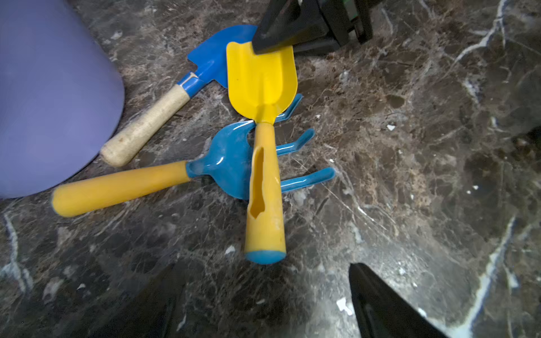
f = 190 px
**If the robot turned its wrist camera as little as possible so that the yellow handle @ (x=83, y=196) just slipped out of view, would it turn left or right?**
right

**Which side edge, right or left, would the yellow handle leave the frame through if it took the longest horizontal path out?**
right

